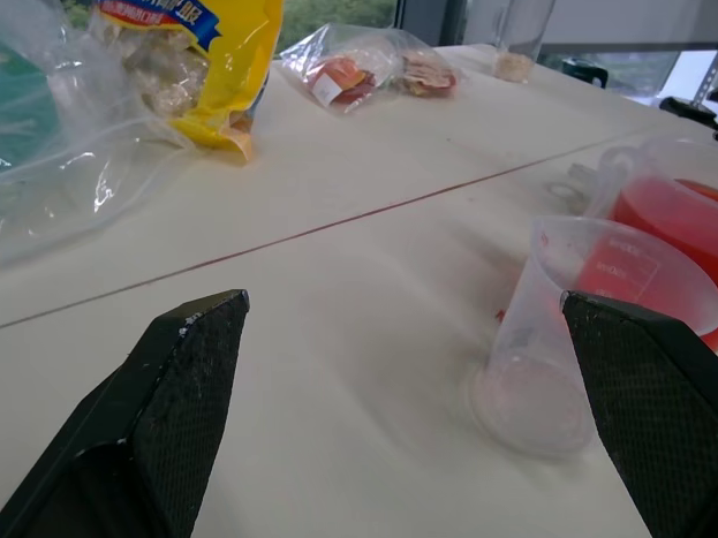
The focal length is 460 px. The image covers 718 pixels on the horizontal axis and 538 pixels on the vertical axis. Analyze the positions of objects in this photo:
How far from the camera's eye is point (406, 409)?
21.3cm

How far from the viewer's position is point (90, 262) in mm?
262

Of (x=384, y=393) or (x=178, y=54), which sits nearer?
(x=384, y=393)

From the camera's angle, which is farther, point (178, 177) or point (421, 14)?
point (421, 14)

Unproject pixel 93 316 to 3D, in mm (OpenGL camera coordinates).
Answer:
(-137, -25, -233)

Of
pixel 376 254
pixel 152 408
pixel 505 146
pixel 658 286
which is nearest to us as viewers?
pixel 152 408

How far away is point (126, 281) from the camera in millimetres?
254

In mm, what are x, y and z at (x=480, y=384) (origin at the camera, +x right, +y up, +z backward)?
(62, -59, -230)

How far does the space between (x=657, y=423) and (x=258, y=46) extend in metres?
0.387

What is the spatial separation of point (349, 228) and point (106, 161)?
179 millimetres

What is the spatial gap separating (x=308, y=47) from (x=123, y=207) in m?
0.336

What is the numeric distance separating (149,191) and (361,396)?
0.220 meters

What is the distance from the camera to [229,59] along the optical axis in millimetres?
368

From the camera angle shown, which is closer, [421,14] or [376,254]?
[376,254]

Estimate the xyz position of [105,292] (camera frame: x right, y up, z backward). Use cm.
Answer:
(-13.8, -1.3, -24.6)

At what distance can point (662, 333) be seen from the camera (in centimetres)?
7.2

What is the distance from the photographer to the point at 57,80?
33.2cm

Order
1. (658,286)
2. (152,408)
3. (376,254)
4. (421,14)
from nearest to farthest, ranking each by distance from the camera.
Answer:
(152,408), (658,286), (376,254), (421,14)

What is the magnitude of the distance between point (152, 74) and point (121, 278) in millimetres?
200

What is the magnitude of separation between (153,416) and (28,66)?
0.370m

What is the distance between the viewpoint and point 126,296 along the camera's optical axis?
0.804 ft

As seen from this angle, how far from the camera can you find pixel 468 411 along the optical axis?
21.6 centimetres

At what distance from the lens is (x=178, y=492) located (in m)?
0.066
